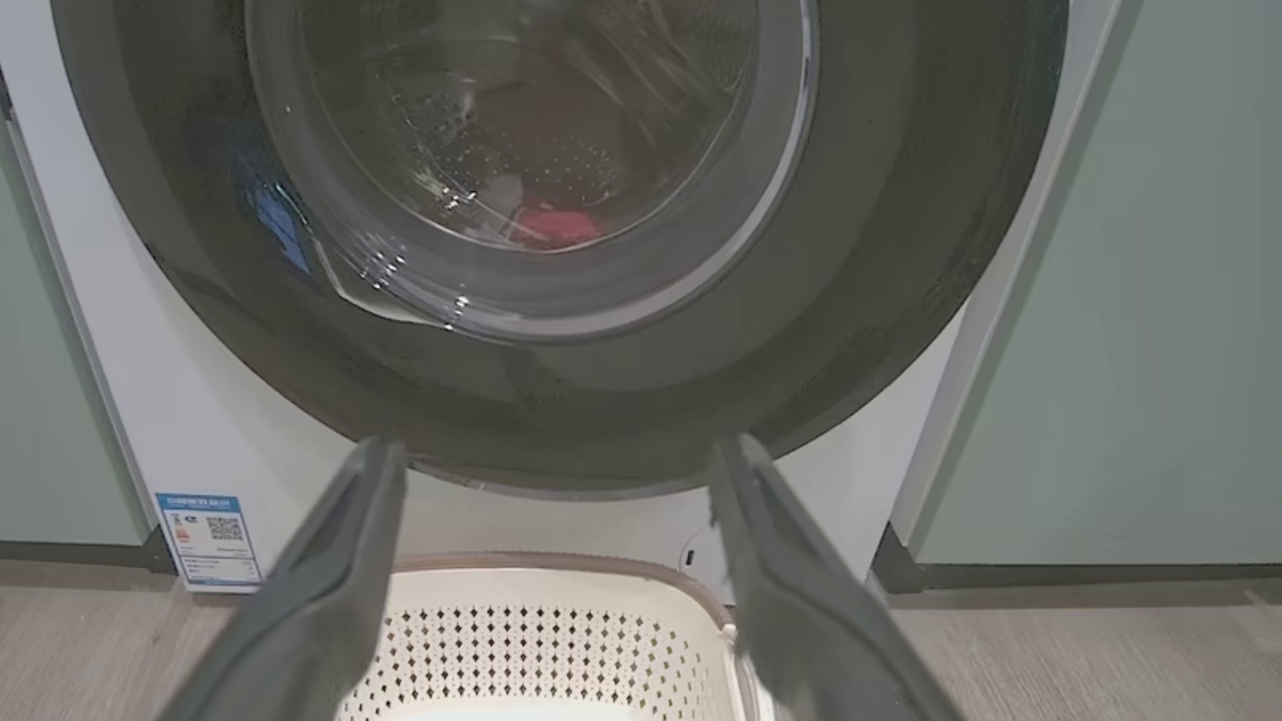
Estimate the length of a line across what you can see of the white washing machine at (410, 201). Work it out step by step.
Physical size ≈ 54.6 cm
Edges: (39, 201), (1018, 201)
Apparent size = 1018 - 39 = 979 px
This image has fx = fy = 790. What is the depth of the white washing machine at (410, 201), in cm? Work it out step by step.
Depth = focal length * physical size / apparent size = 790 * 54.6 / 979 = 44.1 cm
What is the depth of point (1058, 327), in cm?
53.5
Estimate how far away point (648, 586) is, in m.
0.568
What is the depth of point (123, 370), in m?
0.545
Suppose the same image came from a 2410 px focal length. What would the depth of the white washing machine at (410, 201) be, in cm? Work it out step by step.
Depth = focal length * physical size / apparent size = 2410 * 54.6 / 979 = 134.4 cm
